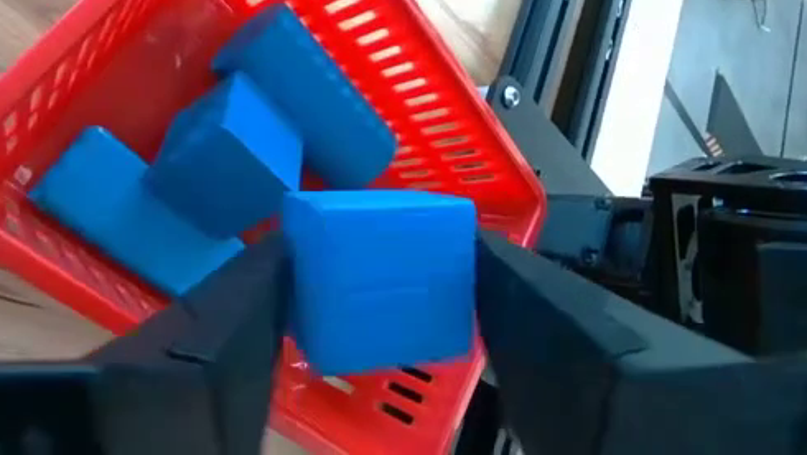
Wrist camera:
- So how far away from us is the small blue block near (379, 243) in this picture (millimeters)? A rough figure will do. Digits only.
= 90
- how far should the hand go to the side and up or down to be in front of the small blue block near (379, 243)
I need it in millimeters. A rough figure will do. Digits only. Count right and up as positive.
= (-3, 11)
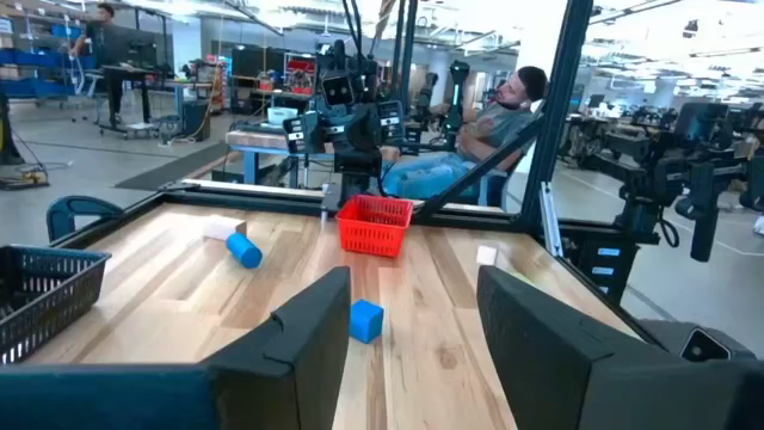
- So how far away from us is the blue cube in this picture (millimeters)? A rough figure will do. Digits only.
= 402
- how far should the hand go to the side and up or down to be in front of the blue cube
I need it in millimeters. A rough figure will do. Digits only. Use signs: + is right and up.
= (-29, -173)
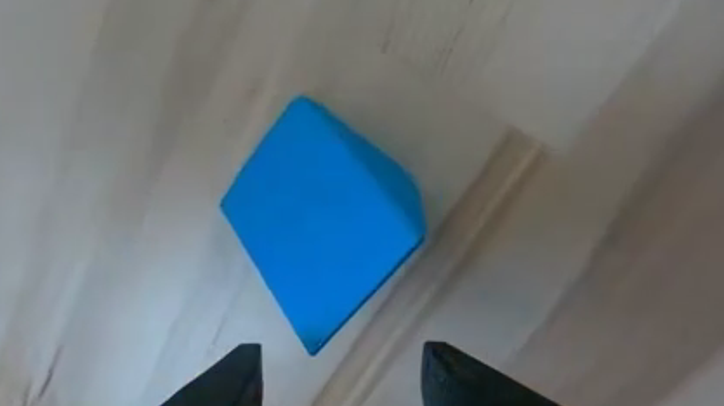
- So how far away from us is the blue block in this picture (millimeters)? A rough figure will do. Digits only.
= 101
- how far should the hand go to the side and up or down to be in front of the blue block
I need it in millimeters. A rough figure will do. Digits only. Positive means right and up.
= (-6, 33)
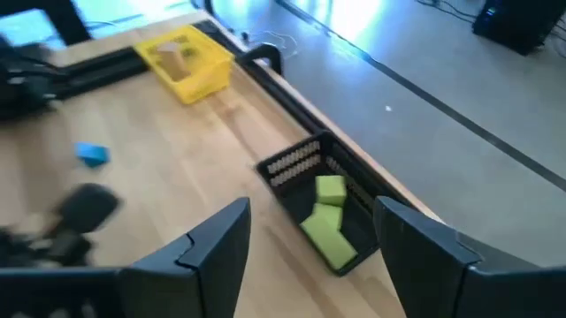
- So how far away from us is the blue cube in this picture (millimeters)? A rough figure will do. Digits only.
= 400
